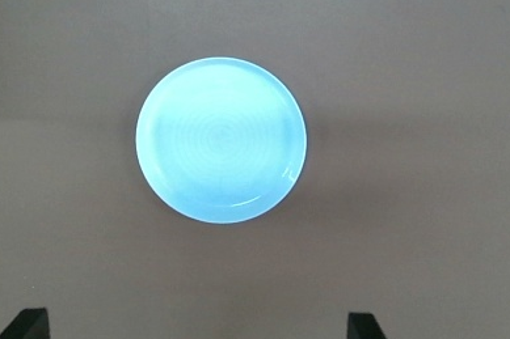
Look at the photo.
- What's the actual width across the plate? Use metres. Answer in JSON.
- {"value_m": 0.188}
